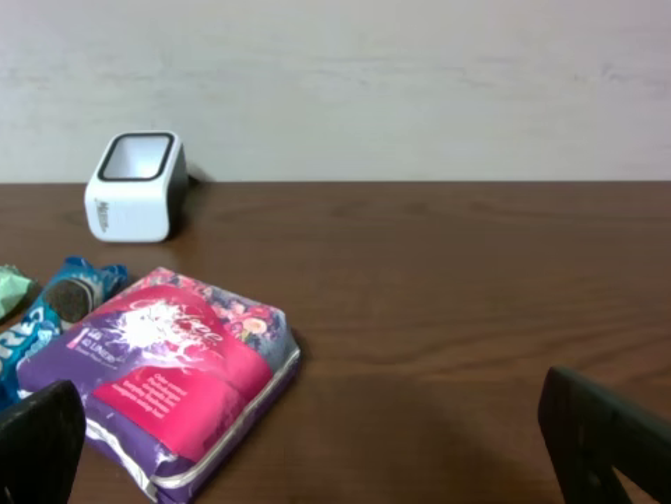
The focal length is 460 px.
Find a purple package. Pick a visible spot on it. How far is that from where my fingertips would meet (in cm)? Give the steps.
Where the fingertips would meet: pixel (301, 417), depth ≈ 9.5 cm
Purple package: pixel (176, 359), depth ≈ 25.5 cm
Forward = object depth - fingertip depth = 25.5 - 9.5 = 16.0 cm
Right of the fingertips ≈ -7.0 cm
Down from the fingertips ≈ 2.6 cm
Straight-line distance = sqrt(forward^2 + right^2 + down^2) = sqrt(16.0^2 + (-7.0)^2 + 2.6^2) = 17.7 cm
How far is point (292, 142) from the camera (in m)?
0.583
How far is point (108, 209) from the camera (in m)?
0.461
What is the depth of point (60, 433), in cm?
8.7
